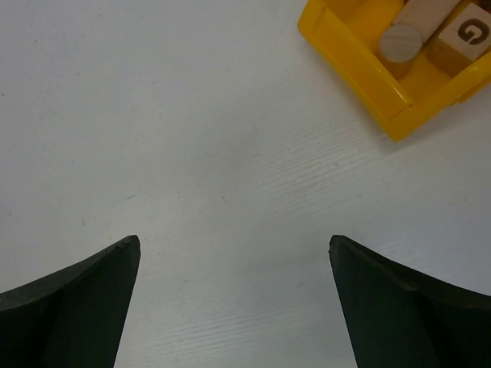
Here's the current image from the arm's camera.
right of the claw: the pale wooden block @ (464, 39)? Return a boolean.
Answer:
True
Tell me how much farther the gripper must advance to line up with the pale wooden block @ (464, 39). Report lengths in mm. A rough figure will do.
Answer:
134 mm.
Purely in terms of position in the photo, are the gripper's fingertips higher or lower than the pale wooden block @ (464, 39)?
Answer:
Lower.
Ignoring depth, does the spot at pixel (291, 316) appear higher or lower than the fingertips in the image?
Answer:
Lower.
